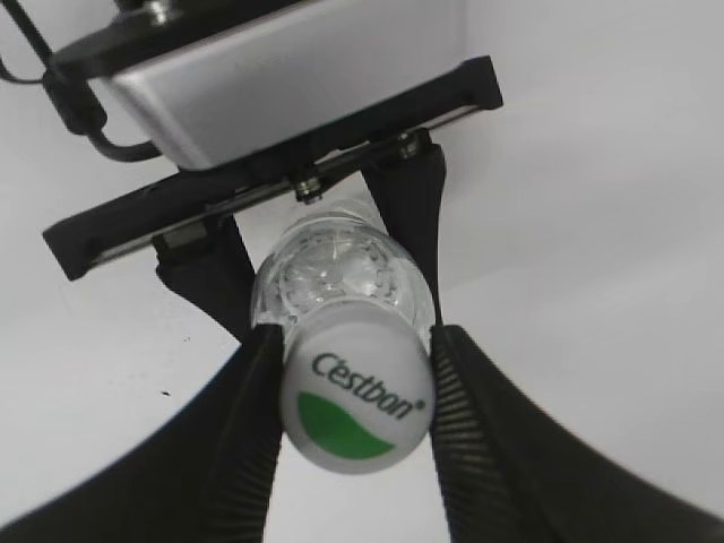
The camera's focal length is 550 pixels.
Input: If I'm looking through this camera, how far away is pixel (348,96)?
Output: 0.100m.
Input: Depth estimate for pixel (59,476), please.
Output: 0.275m.
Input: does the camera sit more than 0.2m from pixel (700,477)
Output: Yes.
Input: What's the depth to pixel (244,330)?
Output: 0.174m.
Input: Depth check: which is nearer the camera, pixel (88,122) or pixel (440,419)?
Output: Pixel (440,419).
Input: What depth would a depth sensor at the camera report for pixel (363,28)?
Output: 0.095m.
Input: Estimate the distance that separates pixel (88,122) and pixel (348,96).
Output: 0.123m.
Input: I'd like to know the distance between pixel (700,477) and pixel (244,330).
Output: 0.265m.
